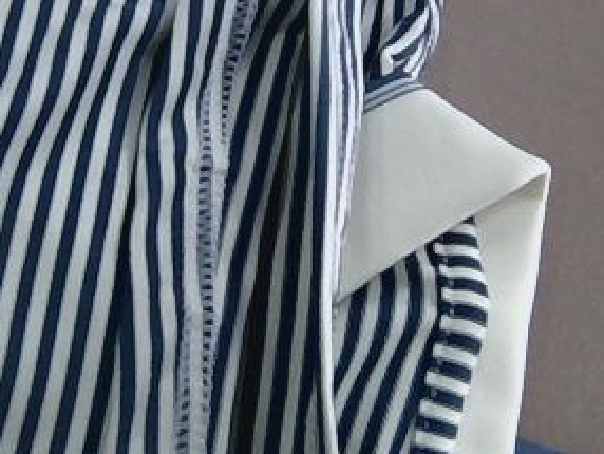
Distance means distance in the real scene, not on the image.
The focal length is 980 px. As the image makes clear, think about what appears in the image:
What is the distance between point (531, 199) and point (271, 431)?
0.090 metres

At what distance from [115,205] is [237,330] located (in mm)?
37

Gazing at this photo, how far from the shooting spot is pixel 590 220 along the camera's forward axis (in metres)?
0.270

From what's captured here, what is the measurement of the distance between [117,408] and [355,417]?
0.054 m

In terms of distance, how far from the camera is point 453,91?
26.1cm

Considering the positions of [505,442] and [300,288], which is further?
[505,442]

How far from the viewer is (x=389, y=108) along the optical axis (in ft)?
0.753

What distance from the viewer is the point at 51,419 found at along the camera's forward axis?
7.31 inches

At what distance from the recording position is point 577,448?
250 millimetres

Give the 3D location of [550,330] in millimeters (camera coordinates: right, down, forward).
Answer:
(62, 26, 255)

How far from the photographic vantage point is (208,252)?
0.683 ft

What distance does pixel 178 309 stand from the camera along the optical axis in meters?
0.202

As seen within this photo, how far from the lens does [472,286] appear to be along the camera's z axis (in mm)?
227

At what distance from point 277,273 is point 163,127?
0.041 metres

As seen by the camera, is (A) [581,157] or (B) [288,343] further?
(A) [581,157]

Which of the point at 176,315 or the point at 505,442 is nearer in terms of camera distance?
the point at 176,315

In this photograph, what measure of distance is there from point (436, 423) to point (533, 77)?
0.346 ft

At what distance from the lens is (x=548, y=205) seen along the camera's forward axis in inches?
10.44

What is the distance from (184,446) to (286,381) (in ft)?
0.084

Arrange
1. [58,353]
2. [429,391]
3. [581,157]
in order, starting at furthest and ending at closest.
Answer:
[581,157] > [429,391] > [58,353]

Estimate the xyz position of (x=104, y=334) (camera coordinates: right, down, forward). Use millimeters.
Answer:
(-40, 22, 195)

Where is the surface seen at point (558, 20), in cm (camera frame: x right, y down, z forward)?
(7.2, -5.8, 28.4)

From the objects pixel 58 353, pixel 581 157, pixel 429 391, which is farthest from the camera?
pixel 581 157
